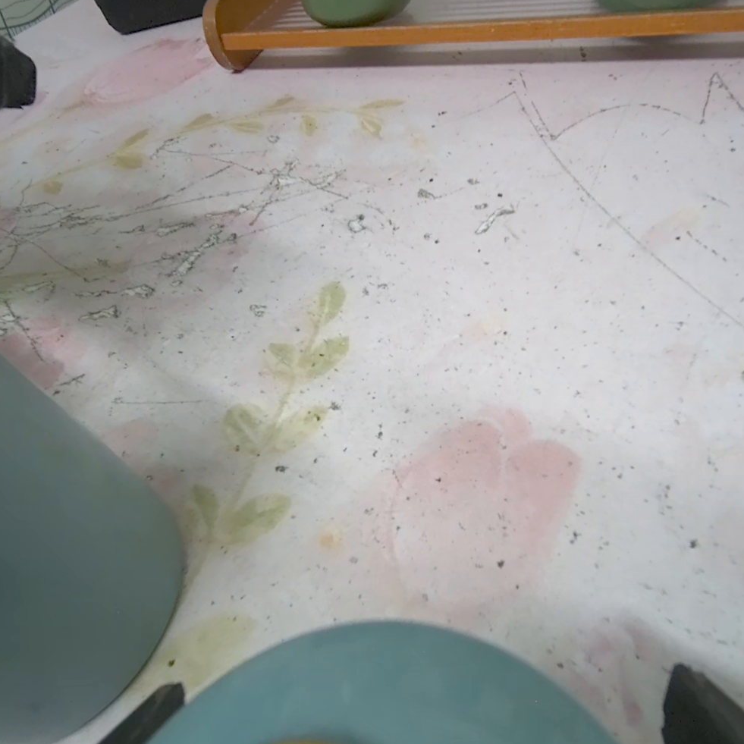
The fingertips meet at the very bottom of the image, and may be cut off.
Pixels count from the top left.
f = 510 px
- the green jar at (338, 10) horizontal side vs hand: left
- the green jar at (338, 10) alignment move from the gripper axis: left 6cm; up 16cm
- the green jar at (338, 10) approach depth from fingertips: 33cm
